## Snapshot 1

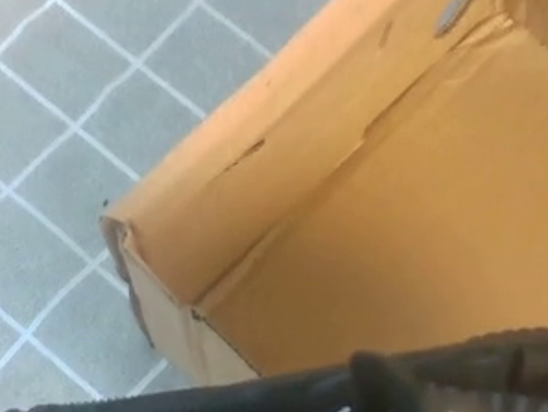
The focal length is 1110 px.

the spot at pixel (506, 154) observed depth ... 17.9 in
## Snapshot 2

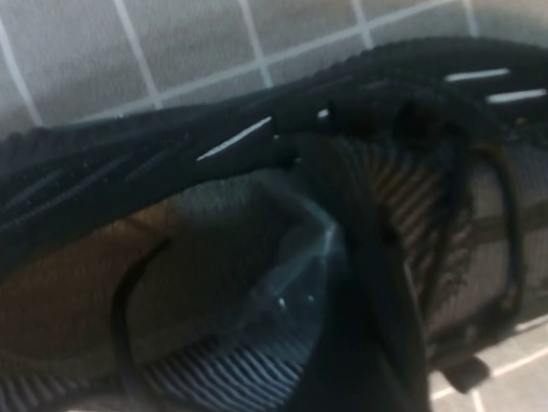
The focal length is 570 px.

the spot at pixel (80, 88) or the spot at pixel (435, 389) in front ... the spot at pixel (80, 88)
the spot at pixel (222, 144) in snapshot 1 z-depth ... 13.2 in
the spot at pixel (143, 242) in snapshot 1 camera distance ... 13.0 in
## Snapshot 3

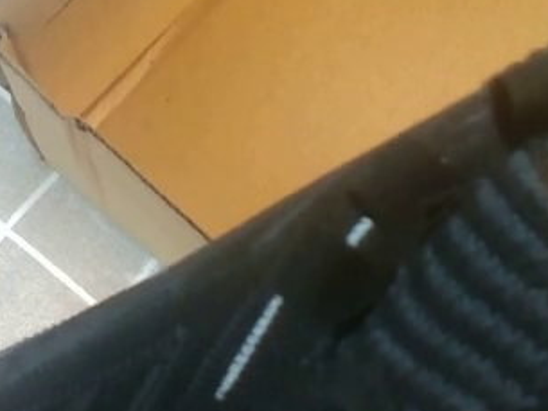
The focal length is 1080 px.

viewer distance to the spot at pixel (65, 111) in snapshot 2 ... 7.5 in
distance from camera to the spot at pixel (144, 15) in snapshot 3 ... 14.1 in
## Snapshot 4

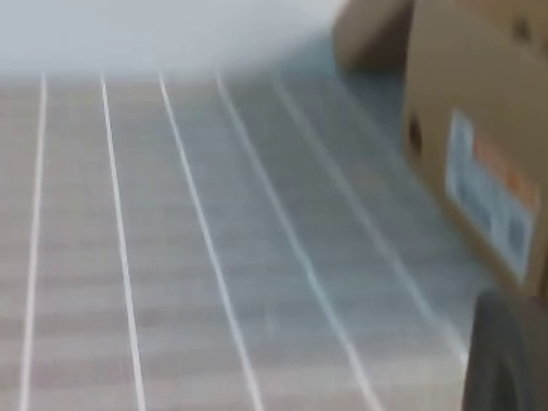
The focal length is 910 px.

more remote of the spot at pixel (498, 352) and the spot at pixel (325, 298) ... the spot at pixel (325, 298)
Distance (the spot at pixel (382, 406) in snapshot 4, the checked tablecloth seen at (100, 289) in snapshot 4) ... 6.1 in
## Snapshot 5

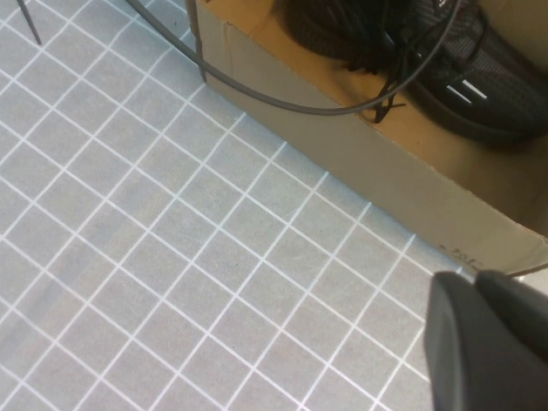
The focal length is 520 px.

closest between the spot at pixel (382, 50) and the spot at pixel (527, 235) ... the spot at pixel (527, 235)
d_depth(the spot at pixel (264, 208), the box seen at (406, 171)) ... 3.7 in
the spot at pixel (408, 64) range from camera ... 18.5 in
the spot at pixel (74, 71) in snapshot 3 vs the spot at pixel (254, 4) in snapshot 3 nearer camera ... the spot at pixel (74, 71) in snapshot 3
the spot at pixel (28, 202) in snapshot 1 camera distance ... 17.8 in
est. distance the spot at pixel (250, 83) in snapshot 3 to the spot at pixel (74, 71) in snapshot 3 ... 3.1 in
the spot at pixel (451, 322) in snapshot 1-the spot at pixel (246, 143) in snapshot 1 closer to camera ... the spot at pixel (246, 143) in snapshot 1
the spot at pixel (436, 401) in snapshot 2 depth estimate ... 9.0 in
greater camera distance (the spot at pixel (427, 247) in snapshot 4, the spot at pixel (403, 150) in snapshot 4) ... the spot at pixel (403, 150) in snapshot 4
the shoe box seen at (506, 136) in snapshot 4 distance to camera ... 18.3 in
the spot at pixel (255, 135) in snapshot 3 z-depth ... 15.6 in
